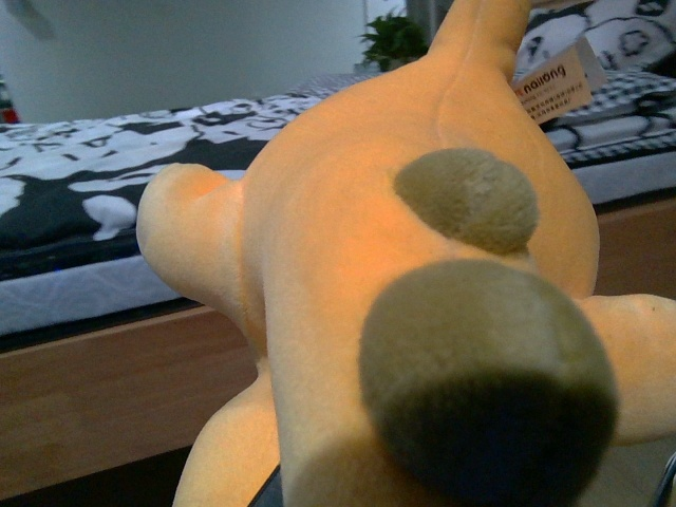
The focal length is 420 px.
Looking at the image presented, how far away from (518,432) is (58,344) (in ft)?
1.477

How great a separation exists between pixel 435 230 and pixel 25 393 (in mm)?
505

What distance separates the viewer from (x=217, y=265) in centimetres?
12.5

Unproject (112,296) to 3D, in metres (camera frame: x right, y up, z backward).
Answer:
(-0.205, -0.035, -0.380)

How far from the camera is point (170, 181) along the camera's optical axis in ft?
0.480

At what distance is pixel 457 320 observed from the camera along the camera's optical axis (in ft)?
0.180

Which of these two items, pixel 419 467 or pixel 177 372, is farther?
pixel 177 372

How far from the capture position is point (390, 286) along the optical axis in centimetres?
6.2

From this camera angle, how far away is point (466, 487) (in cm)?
5.5

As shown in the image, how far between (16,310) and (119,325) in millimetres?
96

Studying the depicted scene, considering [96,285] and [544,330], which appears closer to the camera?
[544,330]

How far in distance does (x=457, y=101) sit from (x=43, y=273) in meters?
0.393

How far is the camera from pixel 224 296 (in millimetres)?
126

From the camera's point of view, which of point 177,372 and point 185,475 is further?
point 177,372

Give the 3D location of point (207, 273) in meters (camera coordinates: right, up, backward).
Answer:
(-0.040, -0.004, -0.128)

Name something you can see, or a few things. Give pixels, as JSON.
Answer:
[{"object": "plush", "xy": [349, 233]}]

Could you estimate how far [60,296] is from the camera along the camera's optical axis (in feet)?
1.247

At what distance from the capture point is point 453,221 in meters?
0.065
